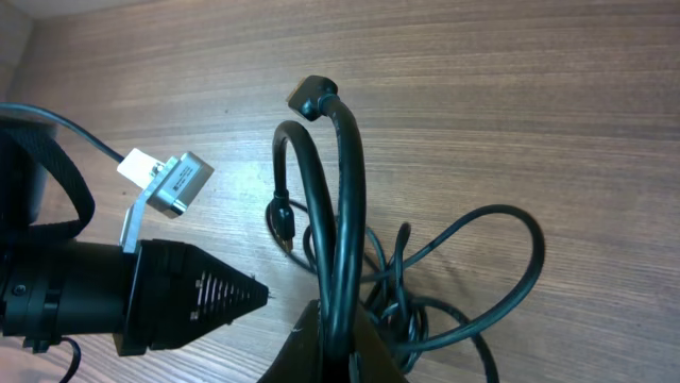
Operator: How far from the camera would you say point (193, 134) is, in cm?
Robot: 49.3cm
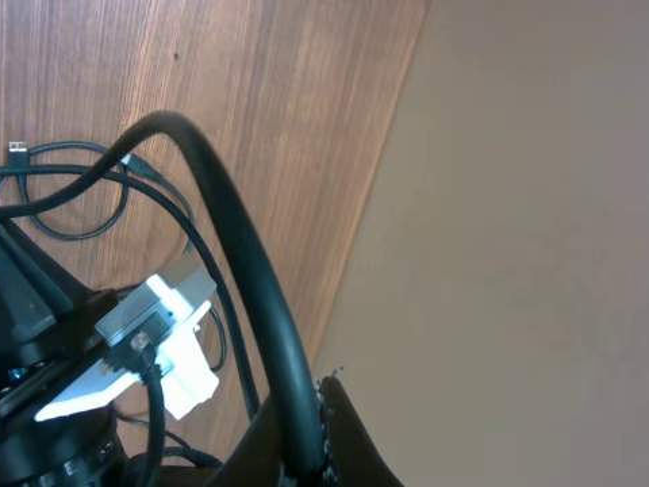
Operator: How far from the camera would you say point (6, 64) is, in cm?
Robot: 33.6cm
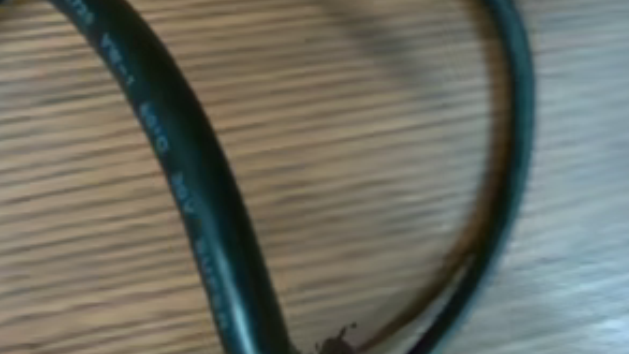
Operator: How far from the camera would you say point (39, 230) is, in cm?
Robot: 12.7cm
